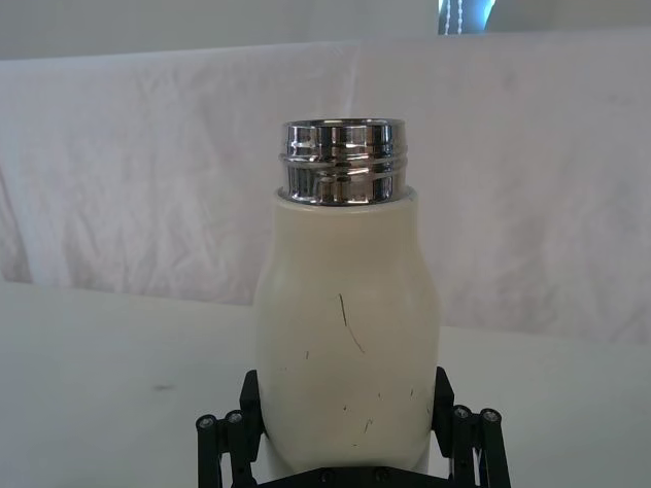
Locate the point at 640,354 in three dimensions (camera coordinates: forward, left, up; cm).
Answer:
(39.0, -30.9, -10.9)

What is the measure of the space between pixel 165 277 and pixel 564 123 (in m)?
0.55

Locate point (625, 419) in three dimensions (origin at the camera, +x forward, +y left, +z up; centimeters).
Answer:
(30.9, -23.5, -13.7)

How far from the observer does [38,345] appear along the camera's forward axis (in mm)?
438

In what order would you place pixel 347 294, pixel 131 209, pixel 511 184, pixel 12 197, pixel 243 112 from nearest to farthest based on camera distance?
1. pixel 347 294
2. pixel 511 184
3. pixel 243 112
4. pixel 131 209
5. pixel 12 197

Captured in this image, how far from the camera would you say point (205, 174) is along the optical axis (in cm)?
53.7

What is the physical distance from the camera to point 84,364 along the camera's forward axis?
402mm

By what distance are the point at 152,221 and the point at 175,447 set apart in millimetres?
363

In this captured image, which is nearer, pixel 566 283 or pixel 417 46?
pixel 417 46

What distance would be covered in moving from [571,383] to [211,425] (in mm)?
336

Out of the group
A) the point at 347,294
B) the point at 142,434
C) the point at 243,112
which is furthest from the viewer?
the point at 243,112

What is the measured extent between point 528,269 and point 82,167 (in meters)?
0.61

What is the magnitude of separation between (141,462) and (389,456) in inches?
8.99

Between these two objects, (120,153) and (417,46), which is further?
(120,153)

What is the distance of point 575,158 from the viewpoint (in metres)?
0.43

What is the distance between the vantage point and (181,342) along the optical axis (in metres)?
0.44

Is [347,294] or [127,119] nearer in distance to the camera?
[347,294]

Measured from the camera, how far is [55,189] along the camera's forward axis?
60.5cm

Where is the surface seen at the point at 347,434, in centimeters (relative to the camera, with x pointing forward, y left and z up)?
(13.5, -0.7, -6.4)

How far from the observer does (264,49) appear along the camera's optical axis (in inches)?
18.61

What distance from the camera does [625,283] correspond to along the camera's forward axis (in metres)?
0.45

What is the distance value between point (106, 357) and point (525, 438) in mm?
392

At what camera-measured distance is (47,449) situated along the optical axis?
30.1 cm
